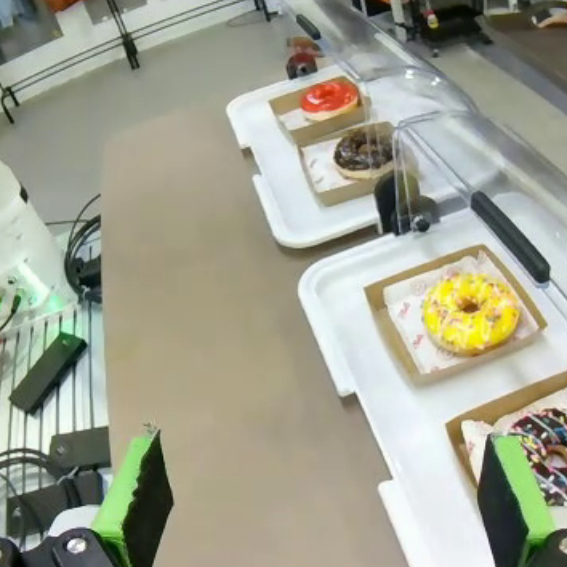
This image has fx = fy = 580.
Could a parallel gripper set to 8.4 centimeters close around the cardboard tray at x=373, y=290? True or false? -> False
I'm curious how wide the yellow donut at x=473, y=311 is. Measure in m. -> Something like 0.094 meters.
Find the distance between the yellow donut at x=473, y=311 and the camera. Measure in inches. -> About 22.3 inches.
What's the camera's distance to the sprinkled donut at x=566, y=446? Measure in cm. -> Its depth is about 42.2 centimeters.
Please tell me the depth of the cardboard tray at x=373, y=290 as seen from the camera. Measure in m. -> About 0.601 meters from the camera.
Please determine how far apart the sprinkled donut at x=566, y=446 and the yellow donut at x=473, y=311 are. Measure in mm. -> Roughly 183 millimeters.
